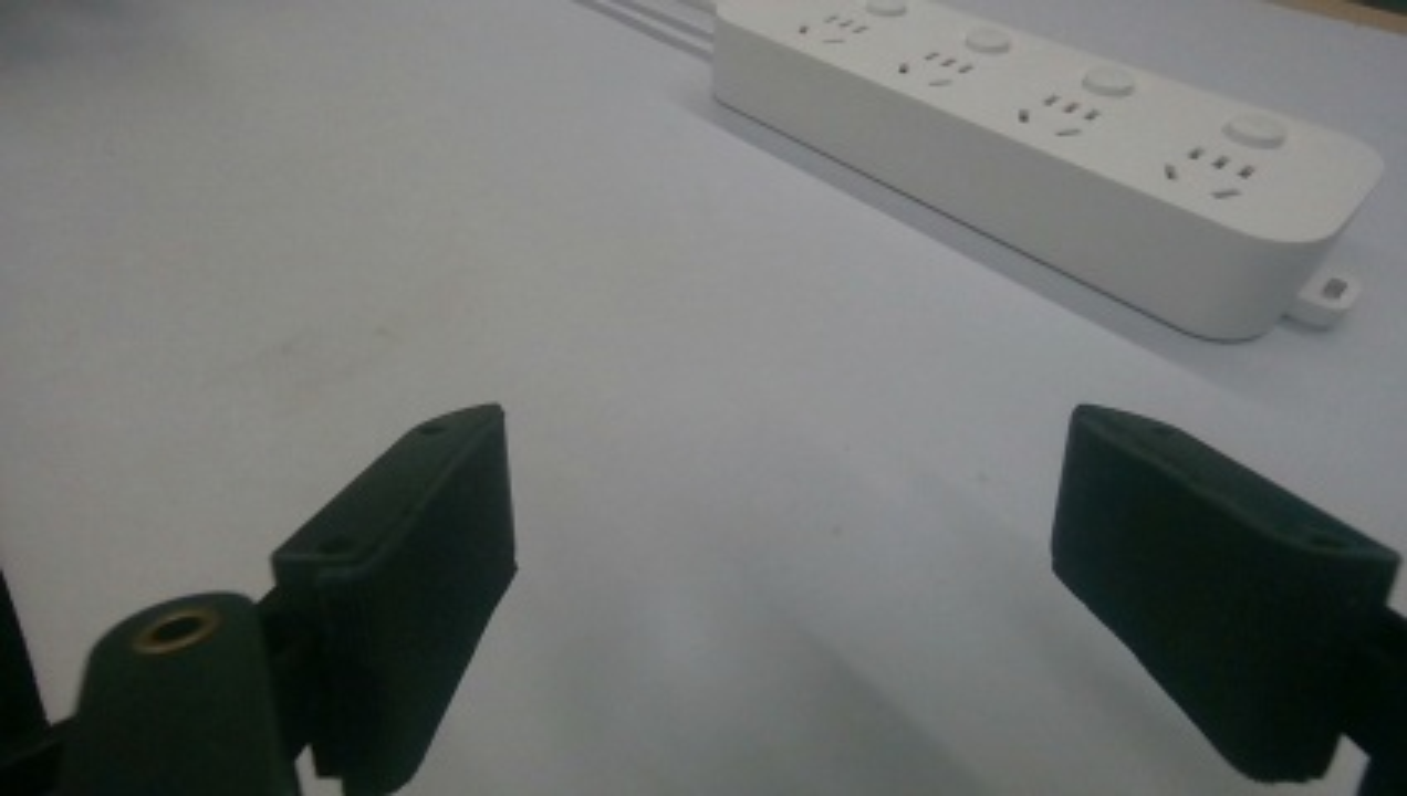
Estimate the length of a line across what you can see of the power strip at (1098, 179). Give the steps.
True size ≈ 19.0 cm
Opposite edges: (713, 56), (1323, 252)
Size in the image = sqrt((1323 - 713)^2 + (252 - 56)^2) = 641 px
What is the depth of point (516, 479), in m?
0.156
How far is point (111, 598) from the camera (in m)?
0.136
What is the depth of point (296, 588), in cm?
6.1
